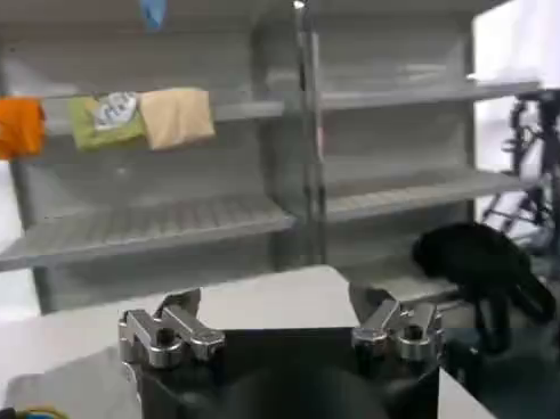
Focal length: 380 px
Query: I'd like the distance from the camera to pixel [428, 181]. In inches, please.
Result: About 62.2 inches.
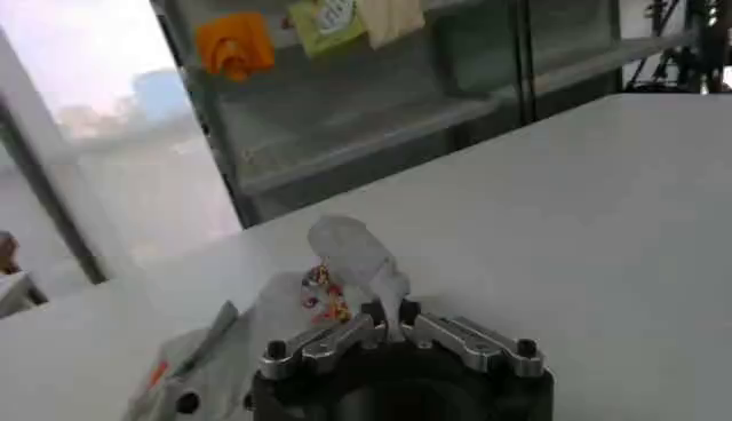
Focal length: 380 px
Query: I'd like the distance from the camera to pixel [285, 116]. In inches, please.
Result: About 56.4 inches.
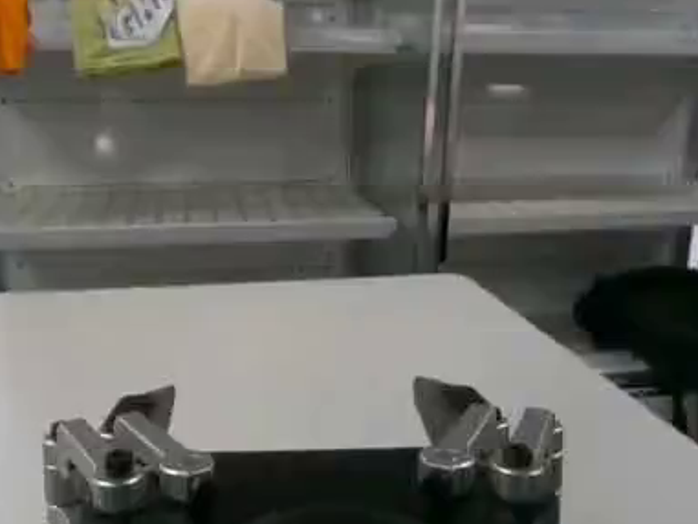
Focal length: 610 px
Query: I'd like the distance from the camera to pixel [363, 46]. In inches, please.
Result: About 46.1 inches.
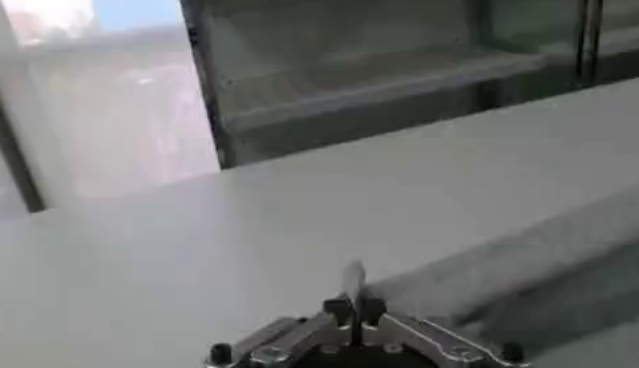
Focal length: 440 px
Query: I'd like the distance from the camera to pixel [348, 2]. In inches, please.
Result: About 54.7 inches.
